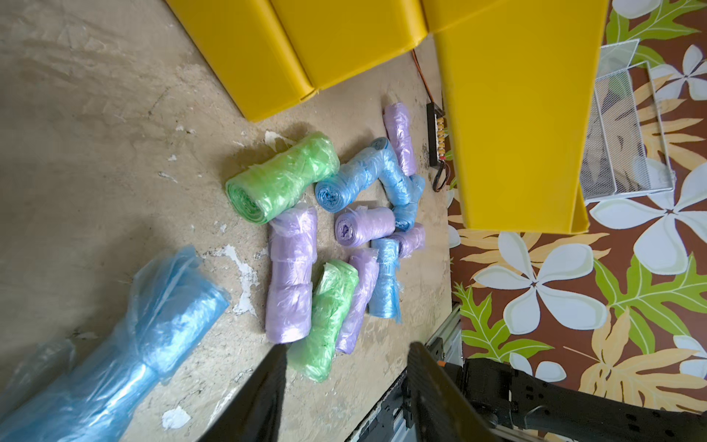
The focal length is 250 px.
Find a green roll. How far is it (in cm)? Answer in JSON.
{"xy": [266, 189], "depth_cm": 17.6}
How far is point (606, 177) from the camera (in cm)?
55.0
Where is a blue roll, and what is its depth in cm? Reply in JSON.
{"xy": [384, 304], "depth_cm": 32.4}
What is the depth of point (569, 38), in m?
0.096
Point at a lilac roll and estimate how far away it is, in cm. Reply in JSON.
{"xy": [362, 260], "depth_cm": 28.7}
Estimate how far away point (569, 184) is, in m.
0.131
